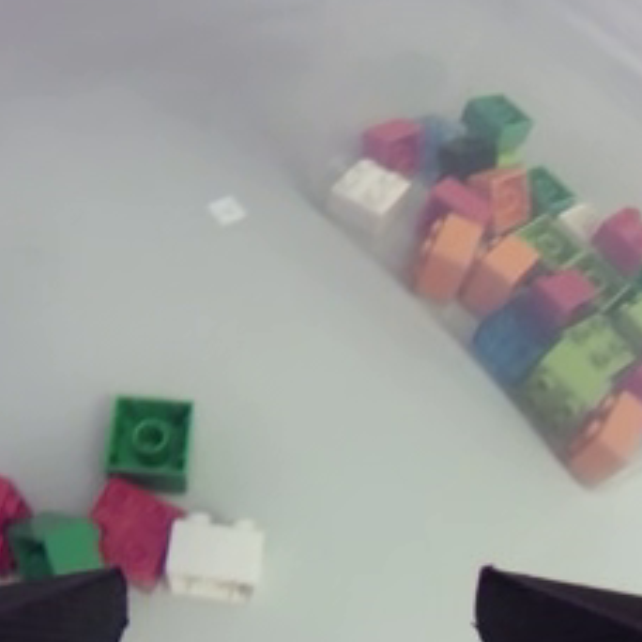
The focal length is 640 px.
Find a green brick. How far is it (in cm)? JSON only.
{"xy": [150, 426], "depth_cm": 24.5}
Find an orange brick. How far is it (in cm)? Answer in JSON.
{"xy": [451, 249], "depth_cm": 27.0}
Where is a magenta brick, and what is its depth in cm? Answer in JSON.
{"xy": [626, 237], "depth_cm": 18.6}
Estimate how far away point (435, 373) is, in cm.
30.0
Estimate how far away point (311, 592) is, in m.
0.243
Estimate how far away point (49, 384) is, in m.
0.268
